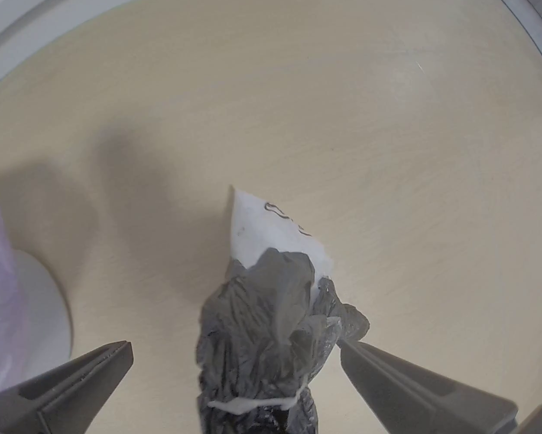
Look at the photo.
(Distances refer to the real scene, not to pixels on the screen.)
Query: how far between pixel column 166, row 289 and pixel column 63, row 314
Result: 5.4 inches.
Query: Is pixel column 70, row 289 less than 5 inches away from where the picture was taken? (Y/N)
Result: N.
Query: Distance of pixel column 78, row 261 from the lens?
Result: 7.4 inches.
